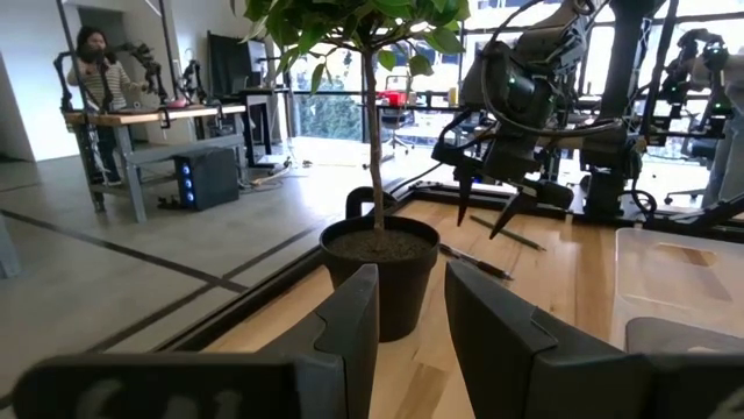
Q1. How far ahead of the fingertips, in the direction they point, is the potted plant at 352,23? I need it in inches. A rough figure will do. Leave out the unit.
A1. 9

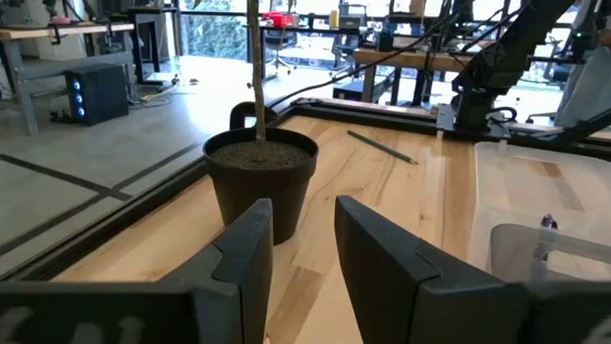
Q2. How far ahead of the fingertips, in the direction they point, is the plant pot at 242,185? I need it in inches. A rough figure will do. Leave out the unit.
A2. 8

